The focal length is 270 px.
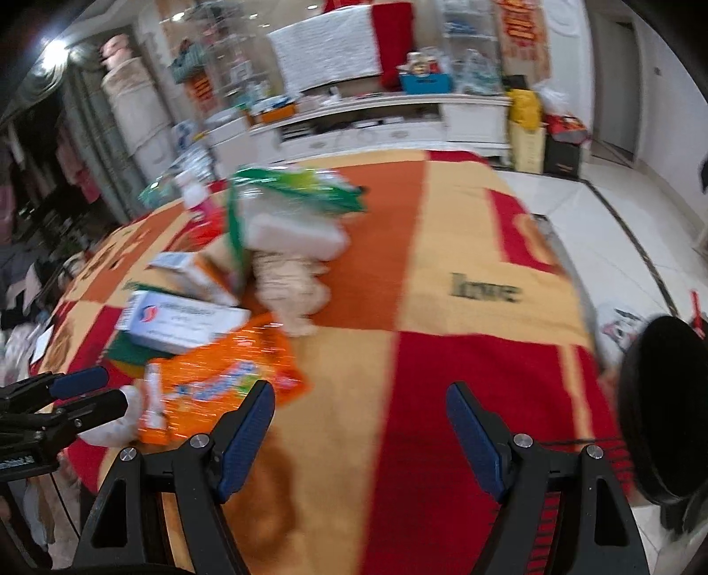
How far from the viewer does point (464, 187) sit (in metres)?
0.307

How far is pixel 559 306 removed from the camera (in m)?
0.176

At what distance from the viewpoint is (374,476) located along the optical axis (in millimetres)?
133

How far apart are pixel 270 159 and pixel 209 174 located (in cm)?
59.6

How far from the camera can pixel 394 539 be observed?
10.7 centimetres

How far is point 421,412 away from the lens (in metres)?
0.152

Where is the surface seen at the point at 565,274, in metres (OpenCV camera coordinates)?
(0.196, -0.038, 0.199)

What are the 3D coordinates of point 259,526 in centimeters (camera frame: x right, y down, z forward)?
(-5.8, 12.8, 12.0)

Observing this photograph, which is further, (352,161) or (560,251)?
(560,251)

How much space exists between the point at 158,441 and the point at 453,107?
1.806 m

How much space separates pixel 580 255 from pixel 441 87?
3.921ft

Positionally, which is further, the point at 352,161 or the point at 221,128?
the point at 352,161

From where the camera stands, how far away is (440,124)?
1.304 m

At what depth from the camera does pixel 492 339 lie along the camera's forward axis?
0.172 metres

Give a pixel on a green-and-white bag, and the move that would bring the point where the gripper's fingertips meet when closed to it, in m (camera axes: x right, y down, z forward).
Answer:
(286,208), offset (-0.055, -0.118, 0.066)

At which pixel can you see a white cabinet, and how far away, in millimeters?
[397, 118], 1426 millimeters

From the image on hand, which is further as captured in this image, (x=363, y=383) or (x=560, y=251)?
(x=560, y=251)

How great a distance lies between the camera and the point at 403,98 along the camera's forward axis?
1.214 metres

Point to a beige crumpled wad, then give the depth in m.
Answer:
(291, 288), 0.196 m

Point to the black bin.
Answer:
(659, 406)

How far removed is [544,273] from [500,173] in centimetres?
157.9
